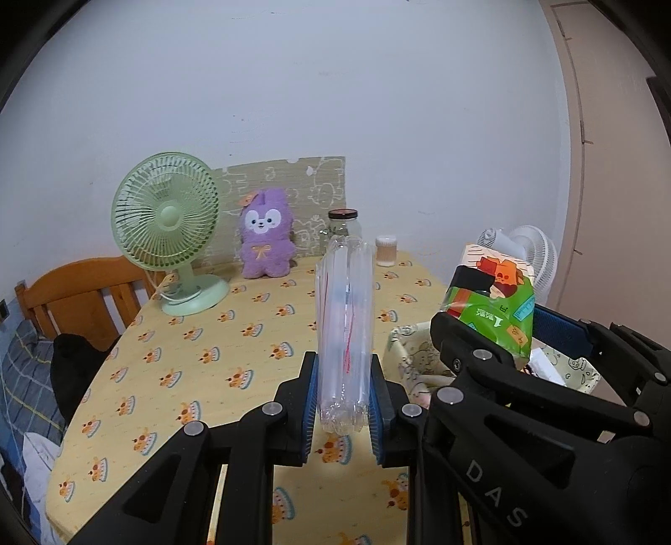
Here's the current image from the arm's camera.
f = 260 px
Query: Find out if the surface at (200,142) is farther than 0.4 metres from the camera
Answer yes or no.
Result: yes
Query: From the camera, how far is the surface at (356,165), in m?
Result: 0.652 metres
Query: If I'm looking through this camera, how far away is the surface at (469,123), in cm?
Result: 63.0 centimetres
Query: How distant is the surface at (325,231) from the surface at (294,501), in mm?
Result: 559 millimetres
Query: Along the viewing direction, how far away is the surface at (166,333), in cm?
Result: 41.9 centimetres
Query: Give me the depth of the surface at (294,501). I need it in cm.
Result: 18.0 centimetres
